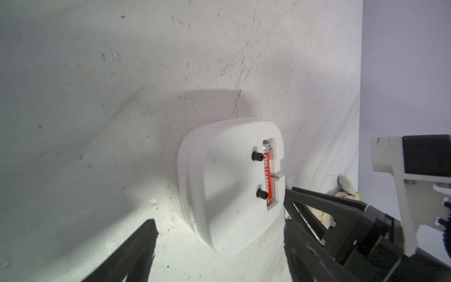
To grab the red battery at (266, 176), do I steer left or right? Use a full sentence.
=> To center on the red battery at (266, 176), the arm must translate right.
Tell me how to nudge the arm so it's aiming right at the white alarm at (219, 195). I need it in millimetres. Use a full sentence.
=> To line the gripper up with the white alarm at (219, 195), it should move 2 millimetres to the left and 12 millimetres up.
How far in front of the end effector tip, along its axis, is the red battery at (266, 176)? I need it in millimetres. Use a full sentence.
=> The fingertips would come level with the red battery at (266, 176) after a forward move of 45 millimetres.
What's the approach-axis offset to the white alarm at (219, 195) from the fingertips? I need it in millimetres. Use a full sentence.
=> The approach-axis offset between the TCP and the white alarm at (219, 195) is 13 millimetres.
